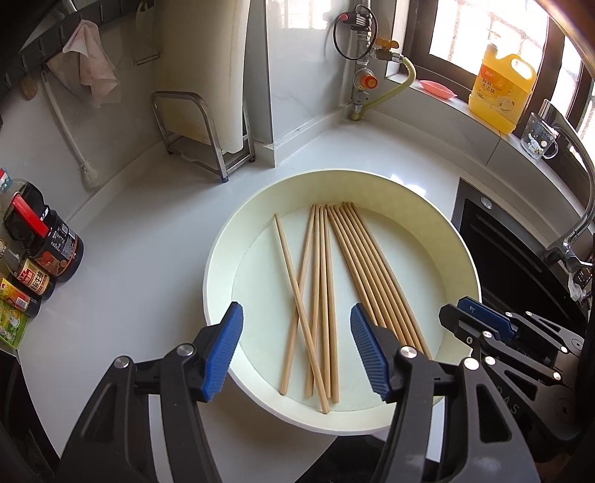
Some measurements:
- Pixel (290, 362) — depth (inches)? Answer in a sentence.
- That's 8.2 inches.
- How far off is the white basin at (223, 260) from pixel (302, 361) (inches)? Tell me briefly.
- Just about 5.2 inches.
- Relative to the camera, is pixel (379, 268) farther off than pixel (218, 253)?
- Yes
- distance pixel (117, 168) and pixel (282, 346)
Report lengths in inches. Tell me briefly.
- roughly 19.1 inches
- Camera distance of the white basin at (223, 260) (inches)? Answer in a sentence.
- It's roughly 9.1 inches from the lens.
